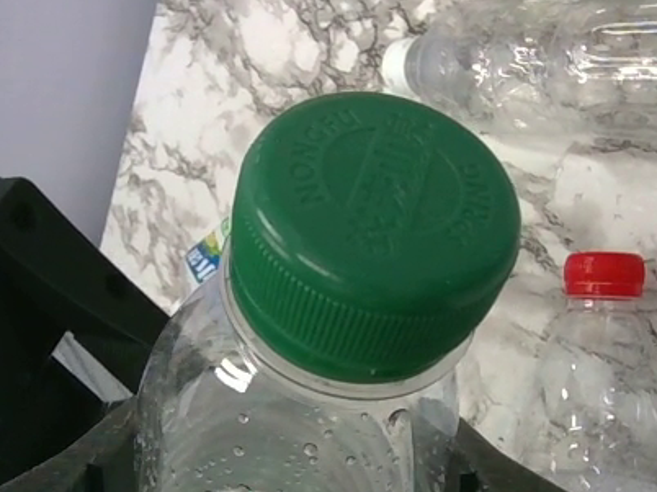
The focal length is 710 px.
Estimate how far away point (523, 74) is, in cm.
36.7
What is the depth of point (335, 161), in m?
0.081
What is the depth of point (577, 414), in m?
0.344
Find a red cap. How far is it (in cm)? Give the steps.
Pixel: (605, 273)
Opposite edges: (564, 275), (644, 275)
Apparent span = 644 − 564 = 80 px
Physical span ≈ 3.1 cm
Distance = focal length × physical span ÷ apparent span = 710 × 3.1 ÷ 80 = 27.5 cm
